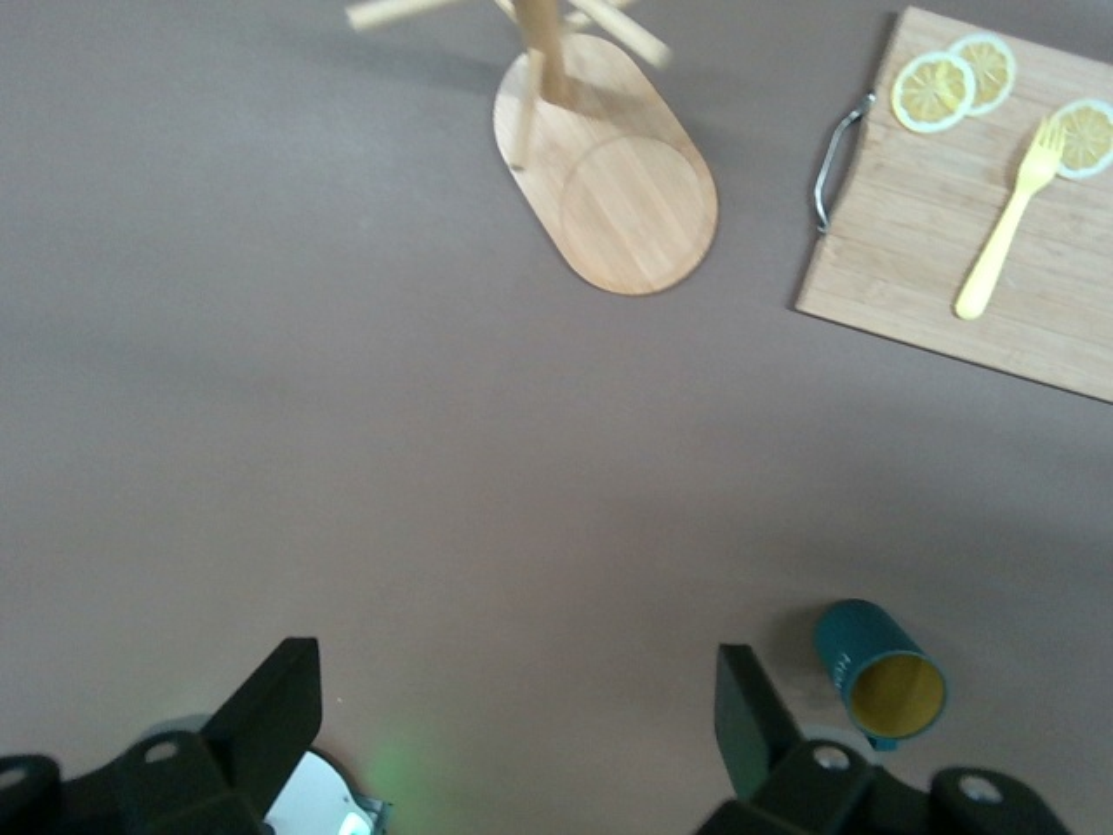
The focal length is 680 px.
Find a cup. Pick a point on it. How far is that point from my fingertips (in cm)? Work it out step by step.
Where the fingertips would meet: at (519, 679), depth ~ 16.4 cm
Cup: at (891, 688), depth ~ 59.0 cm
Ahead = object depth - fingertip depth = 59.0 - 16.4 = 42.6 cm
Right of the fingertips ~ 30.1 cm
Down from the fingertips ~ 17.0 cm
Straight-line distance = sqrt(ahead**2 + right**2 + down**2) = sqrt(42.6**2 + 30.1**2 + 17.0**2) = 54.9 cm
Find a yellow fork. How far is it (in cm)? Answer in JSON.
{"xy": [1037, 169], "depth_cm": 52.0}
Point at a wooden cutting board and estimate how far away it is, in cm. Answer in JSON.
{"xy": [926, 195], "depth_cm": 53.7}
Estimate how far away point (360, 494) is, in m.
0.632
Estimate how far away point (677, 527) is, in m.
0.624
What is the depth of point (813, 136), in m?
0.547
